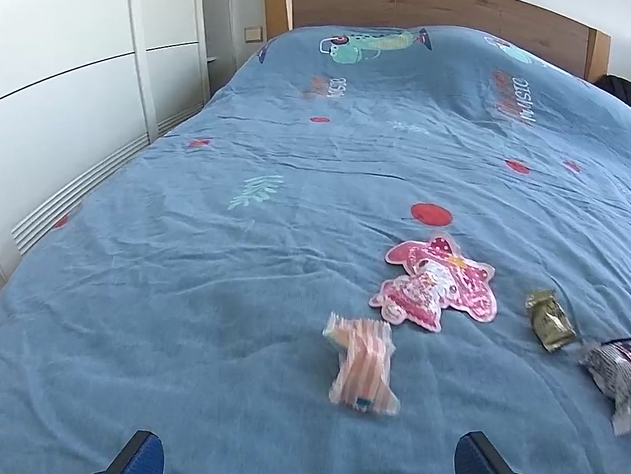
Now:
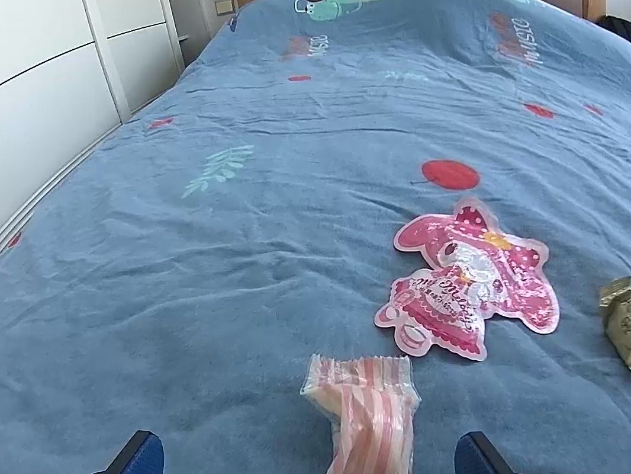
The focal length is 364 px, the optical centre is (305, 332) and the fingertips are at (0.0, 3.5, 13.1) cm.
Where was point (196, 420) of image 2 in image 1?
[249, 350]
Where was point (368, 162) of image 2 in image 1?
[372, 200]
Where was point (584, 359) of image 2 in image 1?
[511, 340]
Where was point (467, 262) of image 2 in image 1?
[433, 272]
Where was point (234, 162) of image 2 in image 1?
[269, 187]
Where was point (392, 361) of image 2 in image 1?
[379, 324]
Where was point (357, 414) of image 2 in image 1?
[358, 343]
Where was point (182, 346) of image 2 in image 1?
[238, 307]
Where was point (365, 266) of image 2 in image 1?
[365, 270]
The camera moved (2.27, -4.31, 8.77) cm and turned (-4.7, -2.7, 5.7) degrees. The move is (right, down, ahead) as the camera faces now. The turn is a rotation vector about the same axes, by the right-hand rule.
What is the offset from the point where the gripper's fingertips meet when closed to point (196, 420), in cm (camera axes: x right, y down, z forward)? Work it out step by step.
In image 1: (249, 350)
Lens distortion: small
With the camera's turn undone = (249, 350) rotated by (4.7, 2.7, -5.7) degrees = (267, 325)
Parallax in y = 325 − 420 = -95 px
Pixels from centre = 325 − 332 = -7 px
Depth = (focal length × move down − pixels from centre × move ahead) / parallax = (364 × (-4.31) − (-7) × 8.77) / (-95) = (-1568.84 − (-61.39)) / (-95) = -1507.45 / (-95) = 15.9 cm
Right of the camera ≈ -5.0 cm
Down from the camera ≈ 4.1 cm
Offset = (right, down, depth) − fingertips = (-5.0, 4.1, 15.9) − (0.0, 3.5, 13.1) = (-5.0, 0.6, 2.8) cm
Between the fingers? no
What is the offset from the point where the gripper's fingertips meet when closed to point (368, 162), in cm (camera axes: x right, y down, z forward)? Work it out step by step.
In image 1: (372, 200)
Lens distortion: too large to triangulate
Depth by eye ≈ 26.6 cm
Right of the camera ≈ 5.1 cm
Down from the camera ≈ -13.5 cm
Offset = (right, down, depth) − fingertips = (5.1, -13.5, 26.6) − (0.0, 3.5, 13.1) = (5.1, -17.0, 13.5) cm
Between the fingers? no
